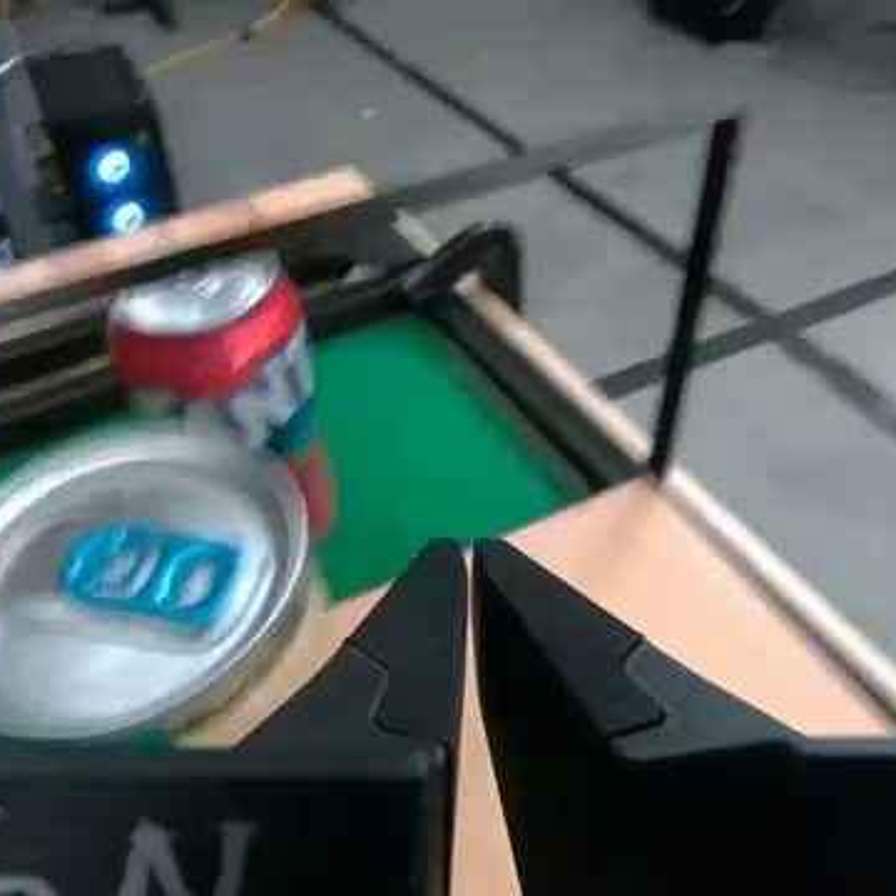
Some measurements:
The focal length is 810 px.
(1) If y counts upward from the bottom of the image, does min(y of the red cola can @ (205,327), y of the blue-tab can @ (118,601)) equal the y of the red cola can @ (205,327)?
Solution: No
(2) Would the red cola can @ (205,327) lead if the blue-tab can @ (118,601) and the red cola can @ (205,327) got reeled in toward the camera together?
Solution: No
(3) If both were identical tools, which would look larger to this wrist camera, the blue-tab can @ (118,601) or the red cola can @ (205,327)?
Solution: The blue-tab can
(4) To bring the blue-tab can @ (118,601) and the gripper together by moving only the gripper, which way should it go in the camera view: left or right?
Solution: Left
